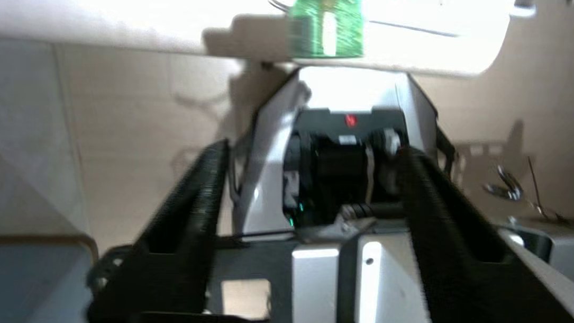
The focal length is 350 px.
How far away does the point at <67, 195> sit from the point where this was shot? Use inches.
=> 48.6
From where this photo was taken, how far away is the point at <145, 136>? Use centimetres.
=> 116.5
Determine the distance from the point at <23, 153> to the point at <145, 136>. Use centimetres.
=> 42.8
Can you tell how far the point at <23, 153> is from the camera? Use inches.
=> 45.8
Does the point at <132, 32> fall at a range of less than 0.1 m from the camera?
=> No.
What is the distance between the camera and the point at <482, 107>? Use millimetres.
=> 1217
